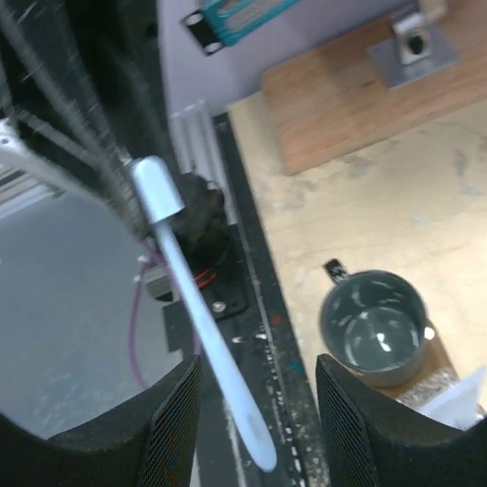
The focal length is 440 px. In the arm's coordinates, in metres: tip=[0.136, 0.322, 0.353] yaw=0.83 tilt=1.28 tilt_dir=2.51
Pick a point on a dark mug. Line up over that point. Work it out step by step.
Dark mug: at (373, 309)
Where the gripper would land: (384, 451)
Offset right in the picture ≈ 0.013 m (as if seen from straight overhead; perspective puts the point's pixel left of the landing spot)
Offset up in the picture ≈ 0.130 m
Picture right, in the arm's axes = (cos(yaw), sin(yaw)) = (cos(0.83), sin(0.83)) = (0.675, 0.738)
Picture up, in the arm's axes = (-sin(yaw), cos(yaw)) = (-0.738, 0.675)
Move = offset right × picture right + offset up × picture up = 0.013 × (0.675, 0.738) + 0.130 × (-0.738, 0.675) = (-0.087, 0.097) m
New position = tip + move = (0.136, 0.322) + (-0.087, 0.097) = (0.049, 0.419) m
Distance to move = √((-0.087)² + 0.097²) = 0.130 m
Lined up already (within 0.02 m)? 0.130 ≥ 0.02, so no
